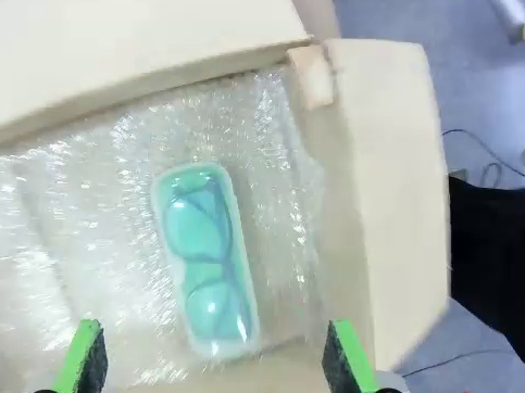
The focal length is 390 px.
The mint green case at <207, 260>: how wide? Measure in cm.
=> 5.0
